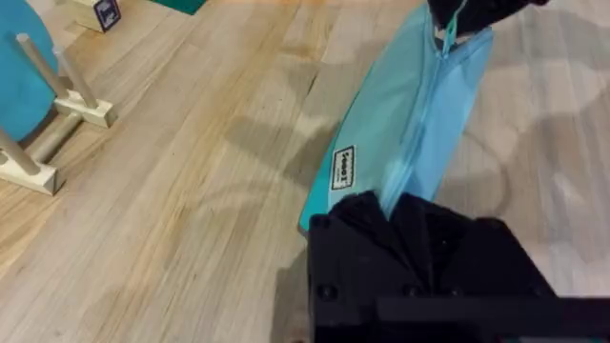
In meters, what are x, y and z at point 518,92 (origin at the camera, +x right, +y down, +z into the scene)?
(0.235, -0.089, 0.378)

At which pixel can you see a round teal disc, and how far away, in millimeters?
(17, 81), 246 millimeters

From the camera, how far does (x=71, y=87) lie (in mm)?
299

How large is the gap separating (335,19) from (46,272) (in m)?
0.36

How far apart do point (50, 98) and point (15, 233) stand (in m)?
0.11

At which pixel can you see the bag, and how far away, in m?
(418, 124), 0.209 m

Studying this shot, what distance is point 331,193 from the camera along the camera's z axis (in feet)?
0.77

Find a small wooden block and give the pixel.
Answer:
[100,11]

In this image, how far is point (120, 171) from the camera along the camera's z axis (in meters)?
0.27

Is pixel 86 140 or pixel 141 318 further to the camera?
pixel 86 140

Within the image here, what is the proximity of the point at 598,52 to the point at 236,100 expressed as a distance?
459 millimetres

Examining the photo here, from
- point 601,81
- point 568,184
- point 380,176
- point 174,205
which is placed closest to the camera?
point 380,176

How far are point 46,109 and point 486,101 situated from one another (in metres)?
0.40

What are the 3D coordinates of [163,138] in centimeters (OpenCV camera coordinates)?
(-11.5, -3.0, 28.8)

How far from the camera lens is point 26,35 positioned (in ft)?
0.76

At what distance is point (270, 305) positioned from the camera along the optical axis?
231 mm

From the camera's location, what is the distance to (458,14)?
0.797 feet

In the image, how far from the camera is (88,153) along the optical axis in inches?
10.69

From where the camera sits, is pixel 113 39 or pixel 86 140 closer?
pixel 86 140

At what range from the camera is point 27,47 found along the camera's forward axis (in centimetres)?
23.4

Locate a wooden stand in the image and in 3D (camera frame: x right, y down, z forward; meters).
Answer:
[71, 105], at (-0.183, -0.055, 0.274)
